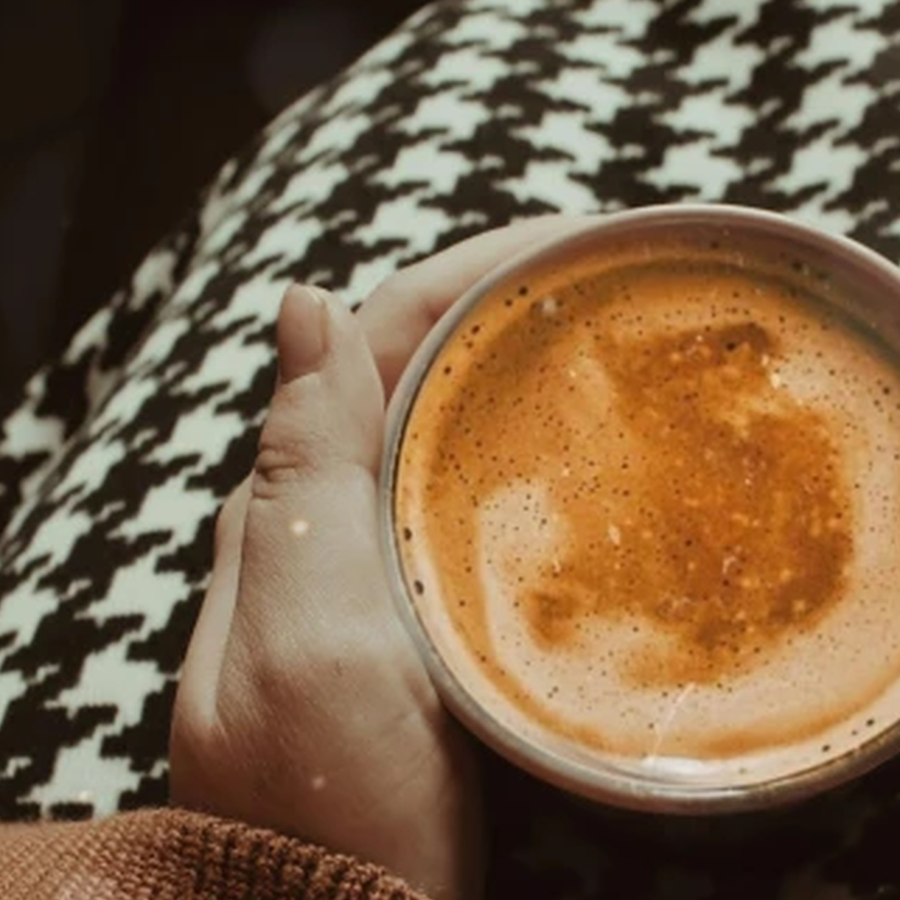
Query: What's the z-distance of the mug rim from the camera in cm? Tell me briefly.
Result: About 24.7 cm.
